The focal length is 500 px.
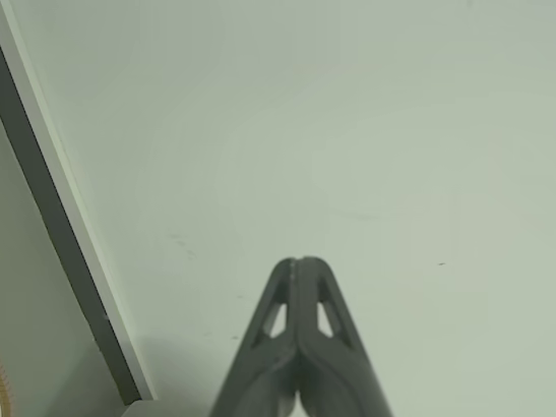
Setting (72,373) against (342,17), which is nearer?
(342,17)

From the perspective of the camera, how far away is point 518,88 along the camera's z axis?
57.1 cm

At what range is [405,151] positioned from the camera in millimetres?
623

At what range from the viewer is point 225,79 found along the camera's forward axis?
61.6 cm

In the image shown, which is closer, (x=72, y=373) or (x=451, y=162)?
(x=451, y=162)

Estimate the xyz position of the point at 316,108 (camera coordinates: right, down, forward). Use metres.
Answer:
(0.050, -0.120, 0.617)

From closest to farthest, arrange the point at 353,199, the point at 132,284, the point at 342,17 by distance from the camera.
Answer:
the point at 342,17 < the point at 353,199 < the point at 132,284

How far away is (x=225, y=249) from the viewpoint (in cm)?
72.2

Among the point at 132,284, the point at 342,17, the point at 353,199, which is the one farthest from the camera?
the point at 132,284

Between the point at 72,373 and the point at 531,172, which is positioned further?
the point at 72,373

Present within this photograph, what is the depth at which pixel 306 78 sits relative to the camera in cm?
60.4

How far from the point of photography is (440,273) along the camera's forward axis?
2.243ft

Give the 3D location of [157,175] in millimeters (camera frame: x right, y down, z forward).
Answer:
(-159, -42, 681)

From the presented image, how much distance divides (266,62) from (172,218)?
9.92 inches

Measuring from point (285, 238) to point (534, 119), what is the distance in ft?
1.136

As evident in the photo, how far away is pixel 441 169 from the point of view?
2.051 feet

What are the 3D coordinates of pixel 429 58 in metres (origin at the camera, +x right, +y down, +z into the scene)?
(0.174, -0.169, 0.575)

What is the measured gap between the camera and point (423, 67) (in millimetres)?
579

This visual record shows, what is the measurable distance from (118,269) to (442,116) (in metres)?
0.507

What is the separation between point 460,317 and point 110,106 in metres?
0.562

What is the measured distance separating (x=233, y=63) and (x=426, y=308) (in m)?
0.429

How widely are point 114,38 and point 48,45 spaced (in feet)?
0.277

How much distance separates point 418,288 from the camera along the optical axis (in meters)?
0.699
